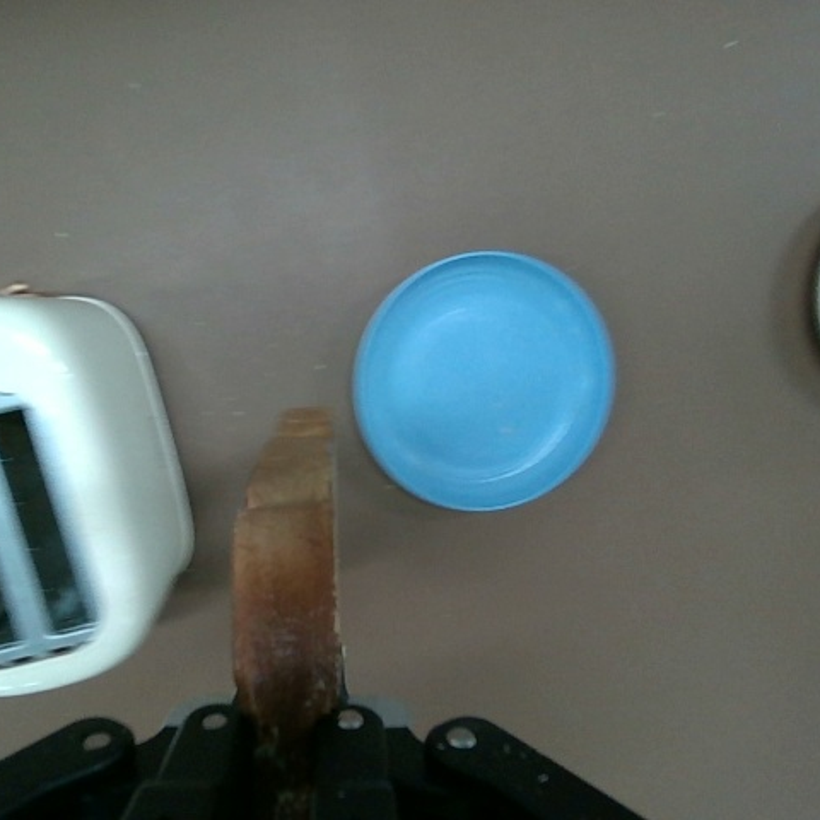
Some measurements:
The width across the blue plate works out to 20.5 cm.
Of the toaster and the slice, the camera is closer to the slice.
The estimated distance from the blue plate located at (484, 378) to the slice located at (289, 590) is 42.4 cm.
